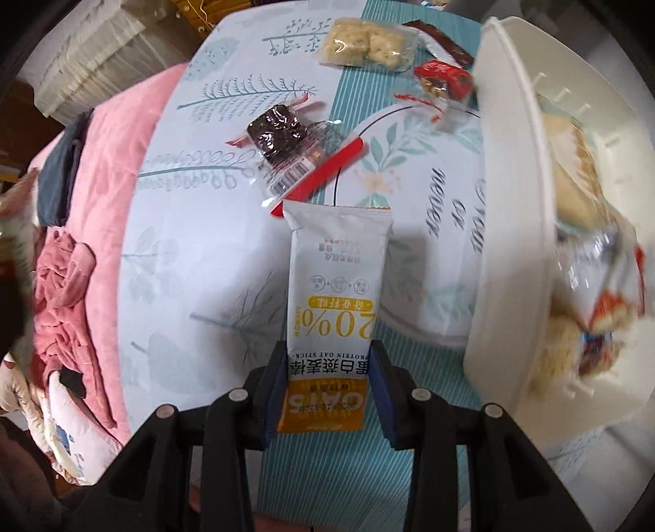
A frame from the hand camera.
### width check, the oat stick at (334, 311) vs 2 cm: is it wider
yes

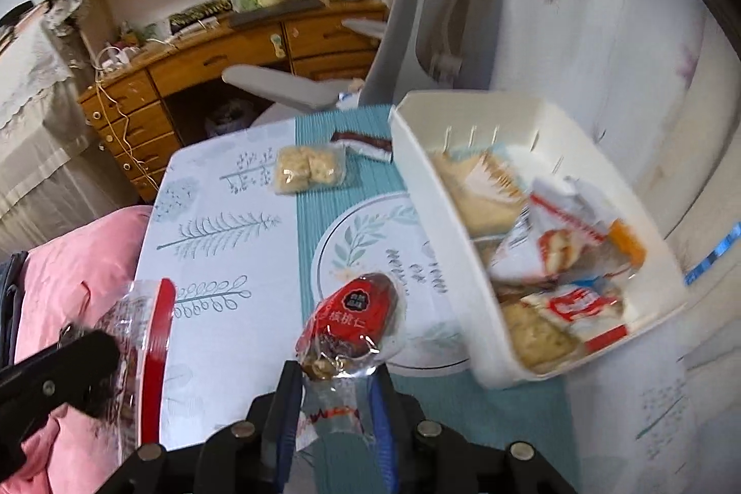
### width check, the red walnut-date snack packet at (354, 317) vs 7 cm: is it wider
no

